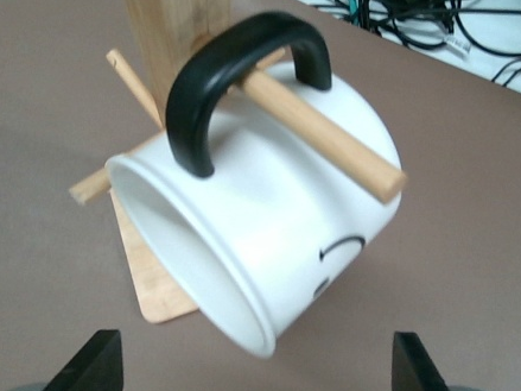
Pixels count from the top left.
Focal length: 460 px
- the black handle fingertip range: 11 cm
